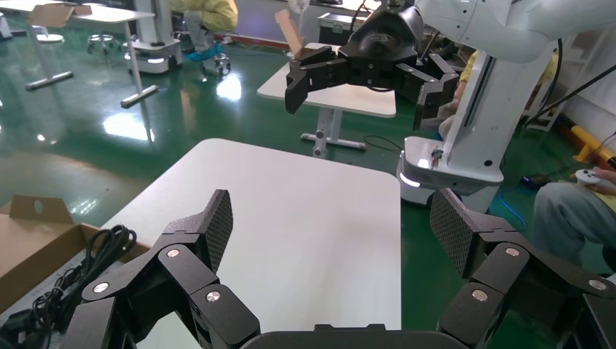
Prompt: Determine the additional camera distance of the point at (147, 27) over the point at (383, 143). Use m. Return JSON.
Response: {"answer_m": 0.61}

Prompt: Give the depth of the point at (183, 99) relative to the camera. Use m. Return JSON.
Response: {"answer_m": 3.30}

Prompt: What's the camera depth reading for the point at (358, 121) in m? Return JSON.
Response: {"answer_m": 3.34}

